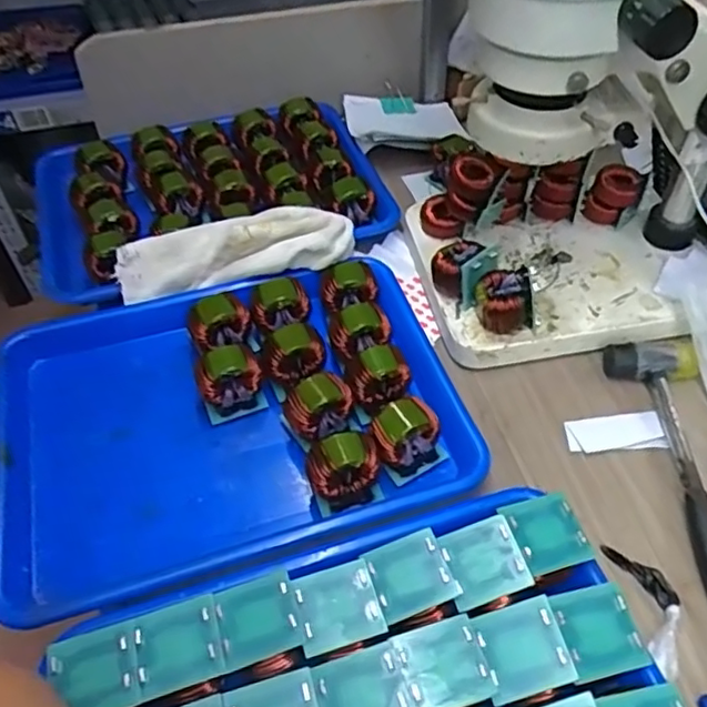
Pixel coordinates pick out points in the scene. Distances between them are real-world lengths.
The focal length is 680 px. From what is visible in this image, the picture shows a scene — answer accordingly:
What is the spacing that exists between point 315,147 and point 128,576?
1.544 ft

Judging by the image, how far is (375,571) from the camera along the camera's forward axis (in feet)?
1.316

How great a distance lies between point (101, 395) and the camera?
0.552m

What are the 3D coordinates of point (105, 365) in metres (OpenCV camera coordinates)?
(-0.209, 0.010, 0.574)

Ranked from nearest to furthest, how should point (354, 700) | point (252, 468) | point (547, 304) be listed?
point (354, 700) < point (252, 468) < point (547, 304)

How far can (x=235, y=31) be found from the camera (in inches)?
28.85

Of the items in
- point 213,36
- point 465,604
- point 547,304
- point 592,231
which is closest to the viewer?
point 465,604

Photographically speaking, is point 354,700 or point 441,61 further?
point 441,61

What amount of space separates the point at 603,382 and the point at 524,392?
0.227 feet

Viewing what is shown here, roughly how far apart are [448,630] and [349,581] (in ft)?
0.205

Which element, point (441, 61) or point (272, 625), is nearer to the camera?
point (272, 625)

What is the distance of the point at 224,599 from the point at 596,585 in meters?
0.214

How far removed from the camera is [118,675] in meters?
0.362

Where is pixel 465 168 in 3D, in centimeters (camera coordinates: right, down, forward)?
(10.0, -16.5, 60.0)

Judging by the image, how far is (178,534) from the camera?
47.2 centimetres

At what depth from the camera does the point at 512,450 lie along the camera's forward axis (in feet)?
1.686

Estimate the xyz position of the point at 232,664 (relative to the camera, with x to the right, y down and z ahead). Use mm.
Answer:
(-65, 168, 367)

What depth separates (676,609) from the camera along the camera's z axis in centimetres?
41.9

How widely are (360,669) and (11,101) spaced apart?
149.7cm

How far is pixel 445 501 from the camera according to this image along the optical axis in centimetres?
45.1

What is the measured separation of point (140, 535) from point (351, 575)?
0.542ft

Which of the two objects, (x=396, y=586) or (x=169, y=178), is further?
(x=169, y=178)

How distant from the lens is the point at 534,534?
0.408 m
